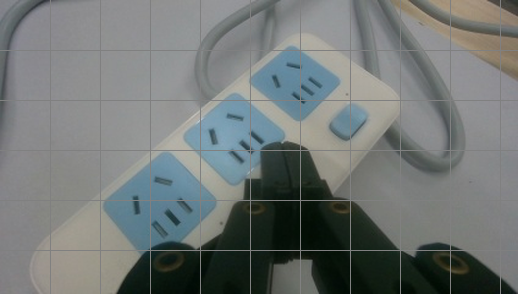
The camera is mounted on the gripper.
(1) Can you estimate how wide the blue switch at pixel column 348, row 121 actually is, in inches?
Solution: 0.4 inches
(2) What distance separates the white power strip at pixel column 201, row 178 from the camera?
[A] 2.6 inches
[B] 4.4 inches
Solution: [B] 4.4 inches
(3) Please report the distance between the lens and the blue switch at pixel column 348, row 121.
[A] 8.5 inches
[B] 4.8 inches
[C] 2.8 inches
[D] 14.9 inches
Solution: [B] 4.8 inches
